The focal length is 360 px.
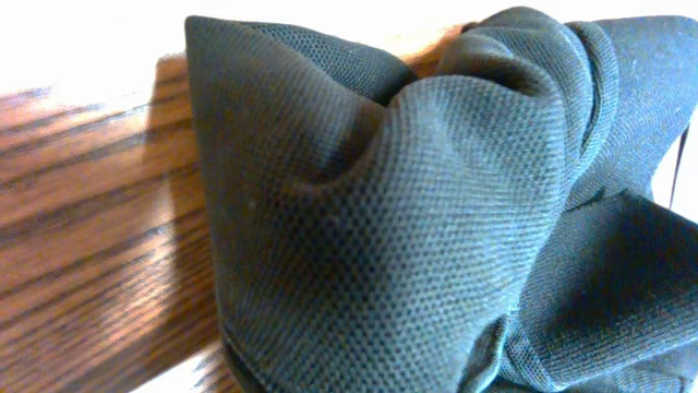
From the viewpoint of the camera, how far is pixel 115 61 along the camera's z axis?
69mm

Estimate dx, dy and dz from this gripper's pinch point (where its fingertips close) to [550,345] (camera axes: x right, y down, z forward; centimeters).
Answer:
(5.5, 0.7, 0.0)

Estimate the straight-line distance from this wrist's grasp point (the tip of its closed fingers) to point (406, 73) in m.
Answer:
0.070

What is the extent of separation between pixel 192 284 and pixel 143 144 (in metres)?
0.035

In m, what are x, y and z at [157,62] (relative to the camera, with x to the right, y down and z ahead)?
(-0.040, -0.028, 0.073)

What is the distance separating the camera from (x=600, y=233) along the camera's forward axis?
4.50 inches

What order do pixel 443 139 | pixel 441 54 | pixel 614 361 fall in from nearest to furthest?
1. pixel 443 139
2. pixel 614 361
3. pixel 441 54

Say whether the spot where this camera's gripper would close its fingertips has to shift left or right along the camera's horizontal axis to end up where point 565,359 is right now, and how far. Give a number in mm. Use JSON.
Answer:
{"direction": "right", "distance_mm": 58}

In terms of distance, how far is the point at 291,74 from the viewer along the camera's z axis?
0.206 ft

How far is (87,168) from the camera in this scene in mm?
69

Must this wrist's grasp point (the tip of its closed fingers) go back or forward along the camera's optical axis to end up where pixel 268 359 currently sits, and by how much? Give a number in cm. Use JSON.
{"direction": "back", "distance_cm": 3.6}

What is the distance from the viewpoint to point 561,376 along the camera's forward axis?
0.093m

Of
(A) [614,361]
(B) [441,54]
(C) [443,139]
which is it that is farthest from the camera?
(B) [441,54]

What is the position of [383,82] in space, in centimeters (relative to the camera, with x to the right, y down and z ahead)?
(0.9, -3.0, 9.2)

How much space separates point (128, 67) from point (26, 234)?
0.037 metres

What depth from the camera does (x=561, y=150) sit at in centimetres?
6.7

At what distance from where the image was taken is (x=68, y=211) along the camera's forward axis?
6.9cm

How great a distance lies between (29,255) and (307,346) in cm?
5.6

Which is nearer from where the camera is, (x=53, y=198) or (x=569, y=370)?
(x=53, y=198)

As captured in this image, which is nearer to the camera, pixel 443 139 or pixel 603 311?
pixel 443 139

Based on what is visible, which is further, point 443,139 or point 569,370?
point 569,370

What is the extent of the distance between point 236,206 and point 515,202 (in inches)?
1.97

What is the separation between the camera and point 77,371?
7.5cm

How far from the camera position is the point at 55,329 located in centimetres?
7.1

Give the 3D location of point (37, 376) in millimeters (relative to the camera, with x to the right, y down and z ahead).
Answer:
(-63, 36, 71)

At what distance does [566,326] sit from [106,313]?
0.116m
